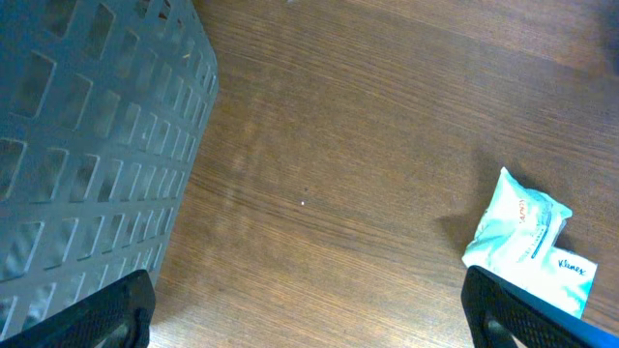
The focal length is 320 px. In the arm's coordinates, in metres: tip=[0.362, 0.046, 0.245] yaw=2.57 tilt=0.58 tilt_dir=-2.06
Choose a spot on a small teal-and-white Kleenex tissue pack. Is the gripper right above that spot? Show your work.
Small teal-and-white Kleenex tissue pack: pixel (510, 247)
Spot straight below the gripper: (322, 233)
Offset right in the image ≈ 0.182 m
Offset up in the image ≈ -0.010 m
Image right, in the arm's axes = (cos(yaw), sin(yaw)) = (cos(2.57), sin(2.57)) = (-0.841, 0.541)
Image up, in the arm's axes = (-sin(yaw), cos(yaw)) = (-0.541, -0.841)
Move = offset right · image right + offset up · image up = 0.182 · (-0.841, 0.541) + (-0.010) · (-0.541, -0.841) = (-0.148, 0.107) m
New position = tip + move = (0.362, 0.046) + (-0.148, 0.107) = (0.214, 0.153) m
Length of the move = √((-0.148)² + 0.107²) = 0.183 m
Lined up (within 0.02 m)? 0.183 ≥ 0.02, so no
